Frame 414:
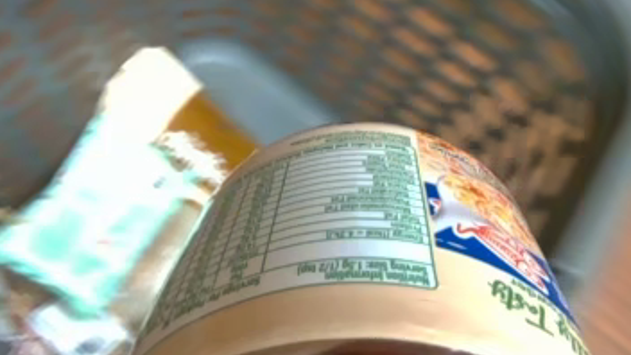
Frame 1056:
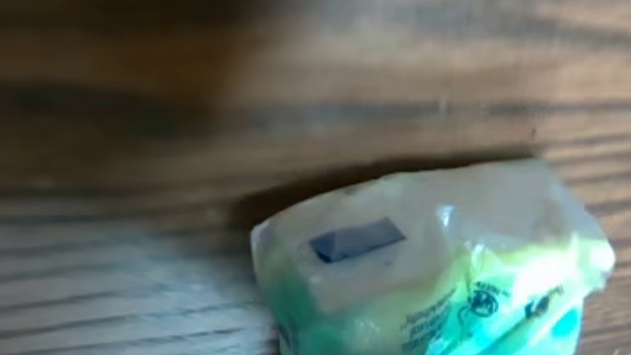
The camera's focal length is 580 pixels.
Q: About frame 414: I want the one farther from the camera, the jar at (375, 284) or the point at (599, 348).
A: The point at (599, 348)
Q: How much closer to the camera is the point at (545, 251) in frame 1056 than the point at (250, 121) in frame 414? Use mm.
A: 399 millimeters
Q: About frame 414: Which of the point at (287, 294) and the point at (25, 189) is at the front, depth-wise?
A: The point at (287, 294)
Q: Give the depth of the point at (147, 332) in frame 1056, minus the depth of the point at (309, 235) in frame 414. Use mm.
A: 26 millimeters
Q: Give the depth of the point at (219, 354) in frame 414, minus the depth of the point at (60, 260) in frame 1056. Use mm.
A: -27 millimeters
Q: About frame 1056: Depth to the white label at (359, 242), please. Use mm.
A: 82 millimeters
